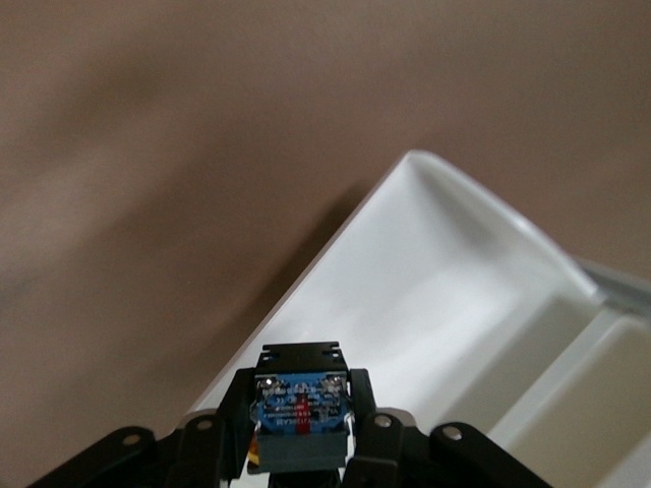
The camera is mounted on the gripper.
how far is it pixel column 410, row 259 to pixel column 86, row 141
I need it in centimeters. Straight-line distance, pixel column 410, row 259 to pixel column 86, row 141: 24.4 centimeters.
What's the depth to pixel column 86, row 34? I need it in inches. From the lens, pixel column 86, row 34 is about 10.4 inches away.
